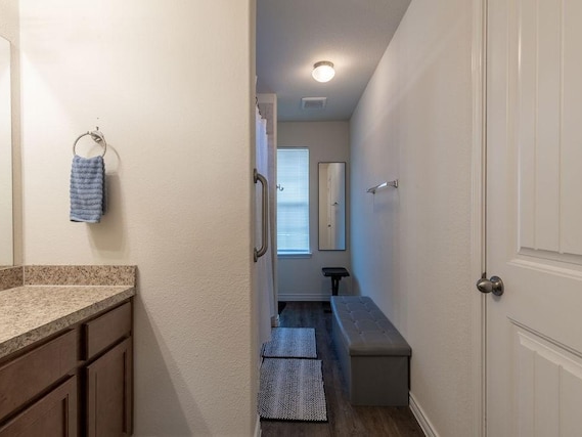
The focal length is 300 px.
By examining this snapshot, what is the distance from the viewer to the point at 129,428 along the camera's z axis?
1340mm

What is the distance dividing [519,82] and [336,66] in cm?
202

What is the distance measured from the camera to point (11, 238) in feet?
4.43

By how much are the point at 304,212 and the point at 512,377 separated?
11.2 ft

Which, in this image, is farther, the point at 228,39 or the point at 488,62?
the point at 228,39

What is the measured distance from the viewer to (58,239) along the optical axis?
1376mm

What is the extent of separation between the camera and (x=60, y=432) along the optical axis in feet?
3.16

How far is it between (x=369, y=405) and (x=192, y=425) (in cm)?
112

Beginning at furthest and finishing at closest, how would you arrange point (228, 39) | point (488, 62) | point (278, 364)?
point (278, 364) > point (228, 39) > point (488, 62)

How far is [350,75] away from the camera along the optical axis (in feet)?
9.48

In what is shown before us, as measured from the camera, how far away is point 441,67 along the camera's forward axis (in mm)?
1472

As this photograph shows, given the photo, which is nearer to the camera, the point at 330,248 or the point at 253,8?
the point at 253,8

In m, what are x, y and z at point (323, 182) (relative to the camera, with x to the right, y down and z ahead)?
(0.46, -0.50, 4.25)

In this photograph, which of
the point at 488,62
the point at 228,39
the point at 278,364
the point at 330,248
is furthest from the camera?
the point at 330,248

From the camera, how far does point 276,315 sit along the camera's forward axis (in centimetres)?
333

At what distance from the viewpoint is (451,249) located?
138 cm

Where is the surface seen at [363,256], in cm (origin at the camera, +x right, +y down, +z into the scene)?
(81, 42, 336)

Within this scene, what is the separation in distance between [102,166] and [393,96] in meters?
1.93

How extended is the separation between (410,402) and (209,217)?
5.55 ft

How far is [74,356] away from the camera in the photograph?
1018 millimetres

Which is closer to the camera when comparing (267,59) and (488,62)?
(488,62)

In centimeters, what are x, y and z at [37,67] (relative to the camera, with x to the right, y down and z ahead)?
(-113, -67, 136)

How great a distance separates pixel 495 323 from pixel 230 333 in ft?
3.42
